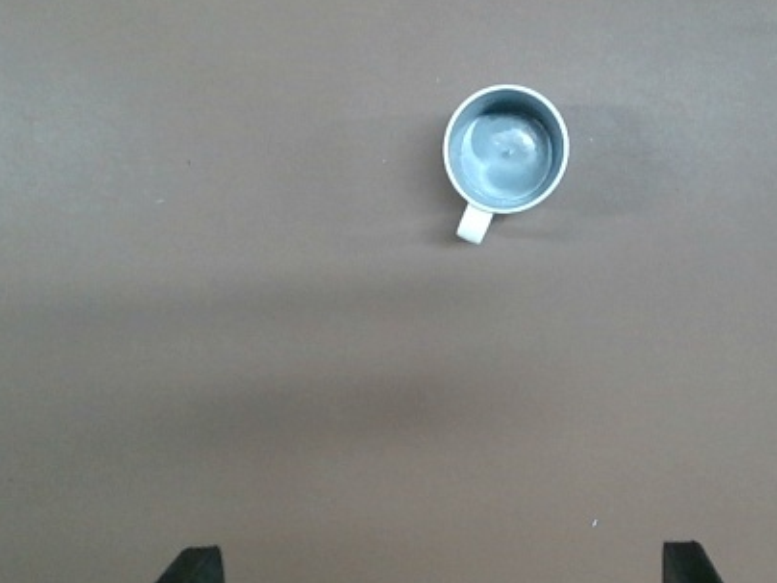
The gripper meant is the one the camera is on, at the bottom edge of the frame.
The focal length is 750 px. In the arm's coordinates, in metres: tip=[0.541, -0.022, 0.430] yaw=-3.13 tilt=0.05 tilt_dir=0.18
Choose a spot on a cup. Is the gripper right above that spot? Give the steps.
Cup: at (504, 141)
Where the gripper would land: (502, 291)
Error right in the image ≈ 0.002 m
Error up in the image ≈ 0.116 m
Image right, in the arm's axes = (cos(yaw), sin(yaw)) = (cos(-3.13), sin(-3.13)) = (-1.000, -0.012)
Image up, in the arm's axes = (-sin(yaw), cos(yaw)) = (0.012, -1.000)
Move = error right · image right + error up · image up = 0.002 · (-1.000, -0.012) + 0.116 · (0.012, -1.000) = (-0.001, -0.116) m
Target = tip + move = (0.541, -0.022) + (-0.001, -0.116) = (0.540, -0.138) m
Length of the move = √((-0.001)² + (-0.116)²) = 0.116 m
Lined up (within 0.02 m)? 0.116 ≥ 0.02, so no
